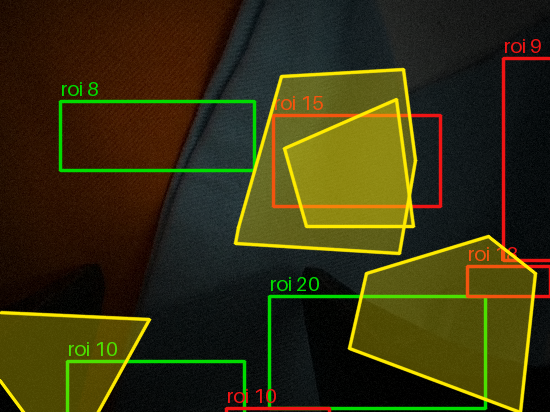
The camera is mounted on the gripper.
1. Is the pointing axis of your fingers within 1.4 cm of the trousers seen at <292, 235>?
no
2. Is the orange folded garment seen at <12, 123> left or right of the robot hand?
left
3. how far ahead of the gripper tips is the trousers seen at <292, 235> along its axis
1.5 cm
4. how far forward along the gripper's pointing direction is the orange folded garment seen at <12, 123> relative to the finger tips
1.6 cm
